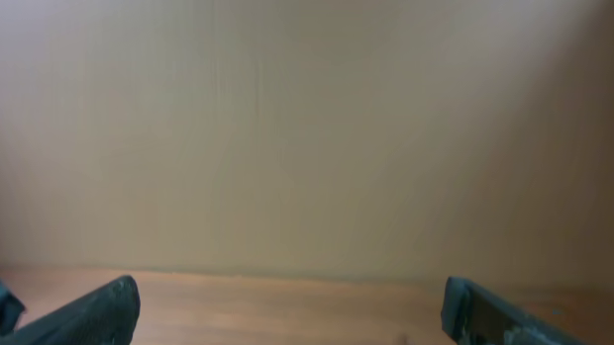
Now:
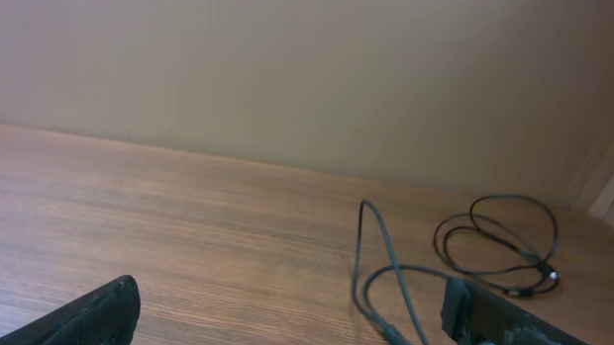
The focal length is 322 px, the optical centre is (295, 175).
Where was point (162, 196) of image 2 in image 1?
[239, 329]
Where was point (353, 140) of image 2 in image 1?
[387, 254]
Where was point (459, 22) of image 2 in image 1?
[456, 154]
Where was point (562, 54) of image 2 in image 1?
[552, 167]
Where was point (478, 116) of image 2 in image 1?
[494, 222]
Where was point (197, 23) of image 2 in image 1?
[250, 181]
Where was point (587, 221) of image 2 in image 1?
out of view
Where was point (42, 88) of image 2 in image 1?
[137, 239]
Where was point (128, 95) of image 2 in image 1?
[201, 238]
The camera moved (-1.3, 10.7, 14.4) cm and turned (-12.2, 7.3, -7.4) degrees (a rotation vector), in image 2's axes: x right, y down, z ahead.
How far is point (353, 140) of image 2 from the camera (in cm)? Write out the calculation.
Match in image 1: (387, 254)
Lens distortion: small
Without the rotation = (387, 254) rotated by (12.2, -7.3, 7.4) degrees = (336, 191)
Disparity in y = 191 - 140 = 51 px
Pixels from centre = 191 - 175 = 16 px
Depth = (focal length * move down - pixels from centre * move ahead) / disparity = (322 * 10.7 - 16 * 14.4) / 51 = (3445.4 - 230.4) / 51 = 3215 / 51 = 63.0 cm
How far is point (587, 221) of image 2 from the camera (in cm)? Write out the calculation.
Match in image 1: out of view, so can't triangulate
Depth ≈ 57.6 cm
